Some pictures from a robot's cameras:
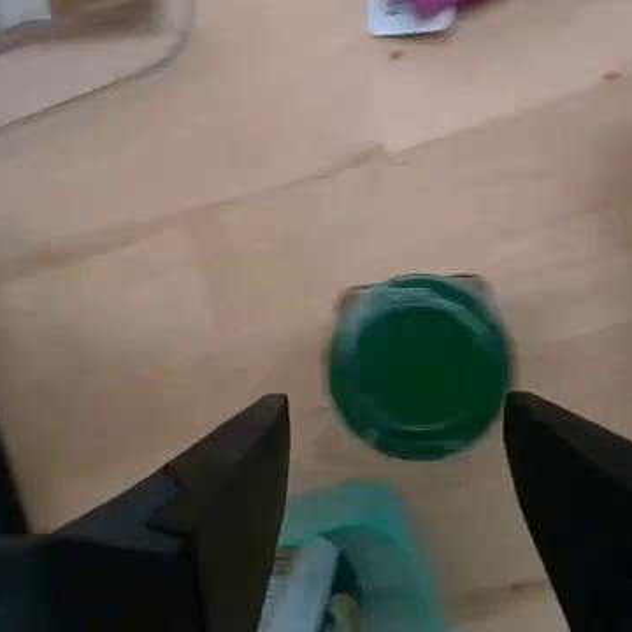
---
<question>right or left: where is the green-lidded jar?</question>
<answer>right</answer>
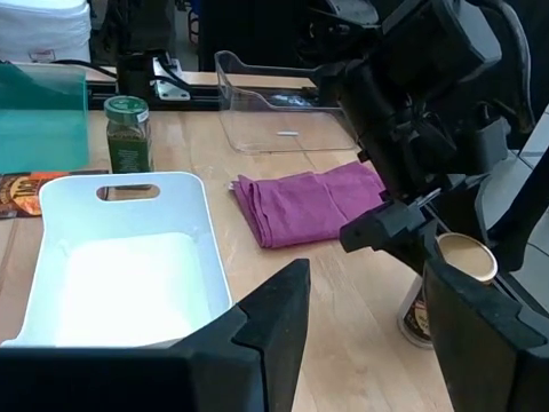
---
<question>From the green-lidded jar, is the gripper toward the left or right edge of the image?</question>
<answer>right</answer>
